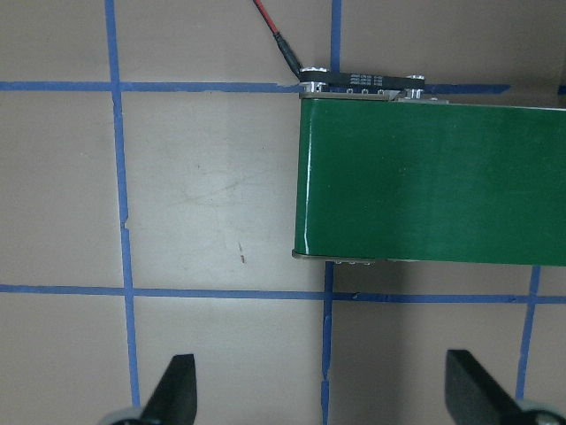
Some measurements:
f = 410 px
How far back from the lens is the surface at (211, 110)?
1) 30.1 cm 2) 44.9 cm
2
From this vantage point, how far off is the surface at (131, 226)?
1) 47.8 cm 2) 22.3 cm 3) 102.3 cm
1
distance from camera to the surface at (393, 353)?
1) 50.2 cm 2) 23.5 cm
1
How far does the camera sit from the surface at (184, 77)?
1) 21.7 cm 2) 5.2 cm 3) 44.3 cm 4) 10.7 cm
3
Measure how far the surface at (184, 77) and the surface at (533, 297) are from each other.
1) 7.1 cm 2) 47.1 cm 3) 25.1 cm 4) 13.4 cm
2
